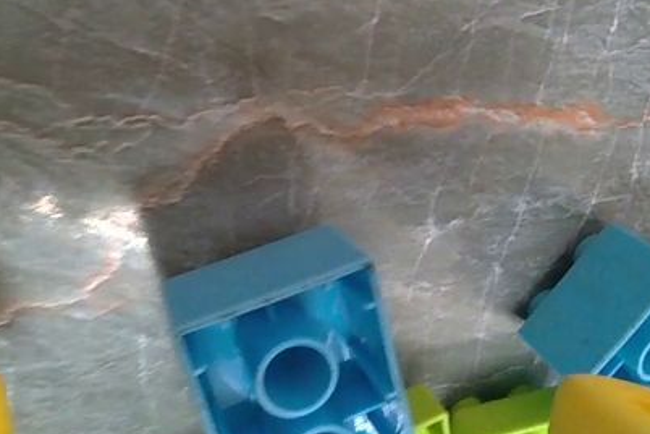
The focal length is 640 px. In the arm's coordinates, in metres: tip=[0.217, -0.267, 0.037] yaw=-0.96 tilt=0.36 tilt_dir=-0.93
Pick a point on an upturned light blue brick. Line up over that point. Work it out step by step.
Upturned light blue brick: pixel (287, 400)
Going straight down, the gripper lands at: (270, 388)
Offset right in the image ~ 0.002 m
Offset up in the image ~ -0.003 m
Image right, in the arm's axes = (cos(yaw), sin(yaw)) = (cos(-0.96), sin(-0.96)) = (0.574, -0.819)
Image up, in the arm's axes = (-sin(yaw), cos(yaw)) = (0.819, 0.574)
Move = offset right * image right + offset up * image up = 0.002 * (0.574, -0.819) + (-0.003) * (0.819, 0.574) = (-0.001, -0.003) m
Target = tip + move = (0.217, -0.267) + (-0.001, -0.003) = (0.216, -0.270) m
Length of the move = sqrt((-0.001)**2 + (-0.003)**2) = 0.003 m
Already lined up (within 0.02 m)? 0.003 < 0.02, so yes
